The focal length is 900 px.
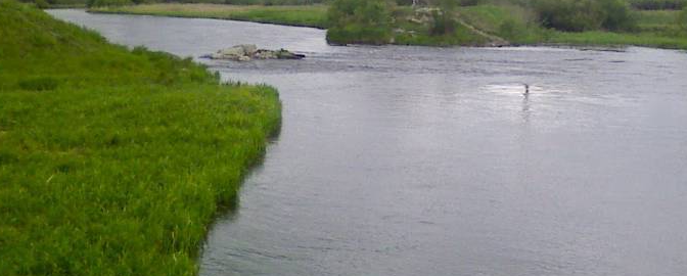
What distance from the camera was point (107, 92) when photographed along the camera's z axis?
24.5 m

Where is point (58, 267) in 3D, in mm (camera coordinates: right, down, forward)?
(-3187, 1450, 10352)

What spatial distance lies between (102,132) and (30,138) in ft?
4.85

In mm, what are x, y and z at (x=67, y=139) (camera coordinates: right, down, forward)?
(-5217, 28, 17489)

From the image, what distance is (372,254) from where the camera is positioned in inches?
515

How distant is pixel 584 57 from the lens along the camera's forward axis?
189 ft

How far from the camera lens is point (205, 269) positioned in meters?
12.1

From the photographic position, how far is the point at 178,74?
101ft

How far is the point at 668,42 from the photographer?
2798 inches

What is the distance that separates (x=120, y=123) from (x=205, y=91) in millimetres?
6821

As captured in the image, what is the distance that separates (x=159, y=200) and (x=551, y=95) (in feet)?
75.2

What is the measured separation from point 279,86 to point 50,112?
1534 centimetres

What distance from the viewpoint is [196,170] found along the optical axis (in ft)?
53.0

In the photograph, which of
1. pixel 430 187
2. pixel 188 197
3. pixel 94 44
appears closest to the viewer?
pixel 188 197

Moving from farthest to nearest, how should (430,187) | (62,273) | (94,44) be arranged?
(94,44) → (430,187) → (62,273)

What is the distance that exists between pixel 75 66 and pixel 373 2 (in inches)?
1930

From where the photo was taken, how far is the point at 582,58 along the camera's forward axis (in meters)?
56.5

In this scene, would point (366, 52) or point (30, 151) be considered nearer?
point (30, 151)

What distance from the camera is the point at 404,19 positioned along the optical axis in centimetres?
7641

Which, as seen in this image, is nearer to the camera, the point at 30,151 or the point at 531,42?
the point at 30,151

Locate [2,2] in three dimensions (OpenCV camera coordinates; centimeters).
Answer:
(-1232, -491, 3351)

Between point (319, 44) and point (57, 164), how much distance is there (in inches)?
2051

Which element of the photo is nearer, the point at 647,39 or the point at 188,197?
the point at 188,197
